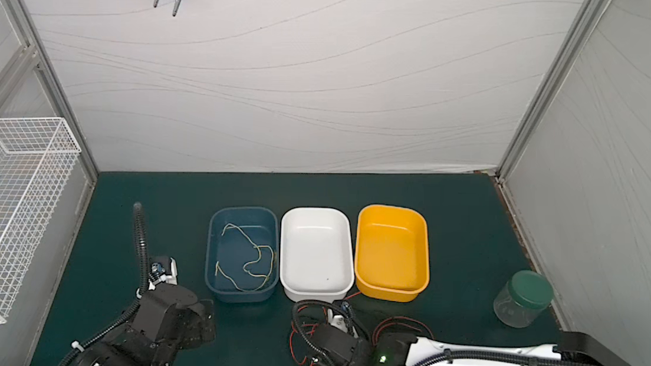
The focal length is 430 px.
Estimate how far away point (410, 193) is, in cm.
120.5
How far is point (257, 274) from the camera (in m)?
0.979
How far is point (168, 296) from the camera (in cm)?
54.5
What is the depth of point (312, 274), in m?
1.022
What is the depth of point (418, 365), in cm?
54.4
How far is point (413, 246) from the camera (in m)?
1.071
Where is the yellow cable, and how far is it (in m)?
(257, 247), 1.067 m
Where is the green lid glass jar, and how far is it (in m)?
(516, 305), 0.881 m
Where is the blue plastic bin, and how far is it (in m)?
(241, 250), 1.066 m
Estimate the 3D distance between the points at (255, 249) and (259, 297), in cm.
13.8
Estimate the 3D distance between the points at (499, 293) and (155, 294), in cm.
76.0
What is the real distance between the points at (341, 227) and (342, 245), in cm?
4.4
